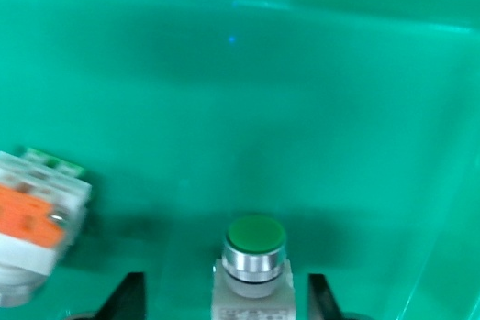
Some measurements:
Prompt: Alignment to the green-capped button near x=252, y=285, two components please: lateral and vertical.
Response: 0.5 in right, 0.4 in up

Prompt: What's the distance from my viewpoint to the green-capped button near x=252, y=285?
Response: 5.7 in

